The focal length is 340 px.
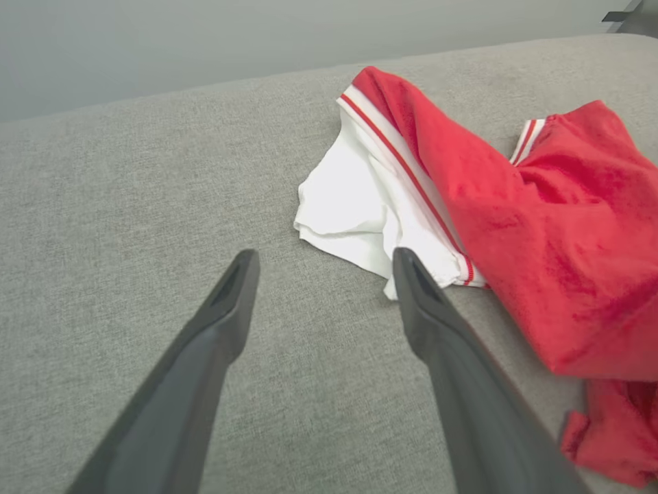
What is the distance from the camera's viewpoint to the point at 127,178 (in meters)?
0.206

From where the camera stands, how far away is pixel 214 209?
202 millimetres

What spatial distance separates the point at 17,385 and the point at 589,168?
33.9 cm

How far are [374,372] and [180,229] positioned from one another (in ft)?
0.440

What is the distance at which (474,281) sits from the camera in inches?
7.75

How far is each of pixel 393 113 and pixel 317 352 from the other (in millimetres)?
152

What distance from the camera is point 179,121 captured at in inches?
9.36

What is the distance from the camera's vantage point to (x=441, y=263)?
0.629 feet

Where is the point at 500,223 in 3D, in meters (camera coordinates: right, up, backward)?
(0.092, 0.013, -0.183)

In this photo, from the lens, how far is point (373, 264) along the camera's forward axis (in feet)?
0.647

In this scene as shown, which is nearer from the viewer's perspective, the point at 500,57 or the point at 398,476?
the point at 398,476

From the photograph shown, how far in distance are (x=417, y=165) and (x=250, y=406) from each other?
0.543 feet

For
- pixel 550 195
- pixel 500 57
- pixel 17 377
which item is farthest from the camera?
pixel 500 57

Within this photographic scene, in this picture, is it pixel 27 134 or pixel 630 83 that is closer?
pixel 27 134

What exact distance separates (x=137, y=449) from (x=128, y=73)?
49.4 cm

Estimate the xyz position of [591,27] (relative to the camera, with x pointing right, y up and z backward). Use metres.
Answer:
(0.470, 0.392, -0.583)

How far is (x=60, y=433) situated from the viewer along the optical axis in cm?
14.1

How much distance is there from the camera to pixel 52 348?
0.510ft

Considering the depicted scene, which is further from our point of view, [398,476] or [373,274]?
[373,274]

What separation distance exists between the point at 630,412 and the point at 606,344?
38 millimetres

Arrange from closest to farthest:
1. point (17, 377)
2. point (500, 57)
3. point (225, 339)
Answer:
1. point (225, 339)
2. point (17, 377)
3. point (500, 57)

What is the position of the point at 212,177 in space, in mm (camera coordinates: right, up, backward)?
(-75, 45, -214)

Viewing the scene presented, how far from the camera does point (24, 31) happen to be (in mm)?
329
